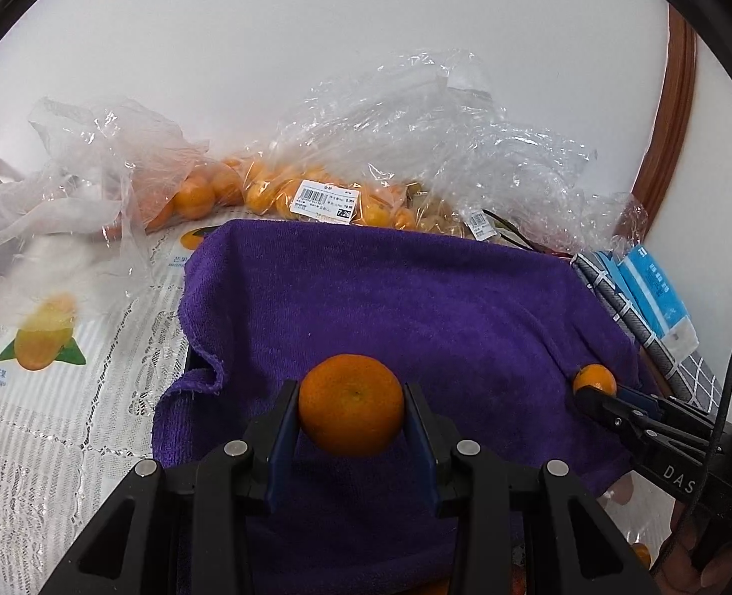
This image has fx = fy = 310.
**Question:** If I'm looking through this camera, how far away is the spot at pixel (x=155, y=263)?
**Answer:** Approximately 19 cm.

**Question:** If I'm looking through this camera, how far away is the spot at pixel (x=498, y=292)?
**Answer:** Approximately 26 cm.

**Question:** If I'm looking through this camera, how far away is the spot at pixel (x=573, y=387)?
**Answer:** Approximately 17 cm.

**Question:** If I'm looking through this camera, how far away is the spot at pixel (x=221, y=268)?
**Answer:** Approximately 16 cm.

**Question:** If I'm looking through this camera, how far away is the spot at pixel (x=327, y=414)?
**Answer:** Approximately 10 cm.

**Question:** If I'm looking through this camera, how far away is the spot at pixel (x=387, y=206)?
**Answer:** Approximately 28 cm.

